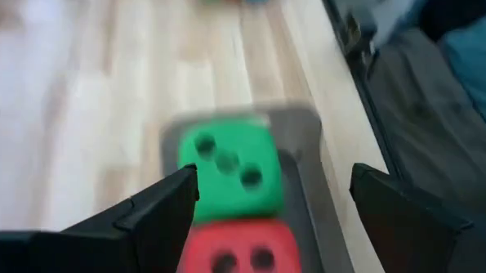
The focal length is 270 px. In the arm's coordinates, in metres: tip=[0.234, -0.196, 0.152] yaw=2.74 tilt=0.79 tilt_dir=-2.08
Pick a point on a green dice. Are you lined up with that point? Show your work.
Green dice: at (227, 168)
Where the gripper would land if lowered vertically: (254, 206)
Gap right in the picture ~ -0.020 m
Gap up in the picture ~ 0.027 m
Picture right, in the arm's axes = (cos(yaw), sin(yaw)) = (cos(2.74), sin(2.74)) = (-0.920, 0.391)
Picture up, in the arm's axes = (-sin(yaw), cos(yaw)) = (-0.391, -0.920)
Move = gap right * picture right + gap up * picture up = -0.020 * (-0.920, 0.391) + 0.027 * (-0.391, -0.920) = (0.008, -0.033) m
New position = tip + move = (0.234, -0.196) + (0.008, -0.033) = (0.242, -0.229) m
Distance to move = sqrt(0.008**2 + (-0.033)**2) = 0.034 m
Lined up (within 0.02 m)? 0.034 >= 0.02, so no
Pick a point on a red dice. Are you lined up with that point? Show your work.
Red dice: at (242, 248)
Where the gripper would land if lowered vertically: (254, 206)
Gap right in the picture ~ -0.009 m
Gap up in the picture ~ -0.028 m
Picture right, in the arm's axes = (cos(yaw), sin(yaw)) = (cos(2.74), sin(2.74)) = (-0.920, 0.391)
Picture up, in the arm's axes = (-sin(yaw), cos(yaw)) = (-0.391, -0.920)
Move = gap right * picture right + gap up * picture up = -0.009 * (-0.920, 0.391) + (-0.028) * (-0.391, -0.920) = (0.019, 0.022) m
New position = tip + move = (0.234, -0.196) + (0.019, 0.022) = (0.253, -0.174) m
Distance to move = sqrt(0.019**2 + 0.022**2) = 0.029 m
Lined up (within 0.02 m)? 0.029 >= 0.02, so no
